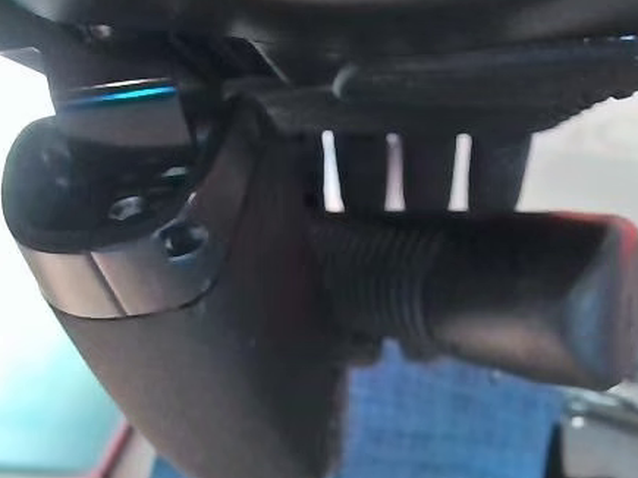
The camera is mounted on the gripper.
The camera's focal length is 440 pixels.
In this image, the depth of point column 257, row 257 is roughly 66 mm.
Point column 253, row 288 has a depth from the camera of 65 mm.
The estimated depth of point column 84, row 63 from the camera is 62 mm.
The z-distance from the camera to point column 335, row 414 is 84 mm.
Point column 338, row 248 has a depth from the camera of 97 mm.
A straight line from point column 338, row 248 to point column 335, row 414 would be 35 mm long.
Looking at point column 302, row 327 and point column 346, row 173, the one further back is point column 346, row 173.
The segment joining point column 253, row 288 and point column 302, row 327 has a length of 15 mm.
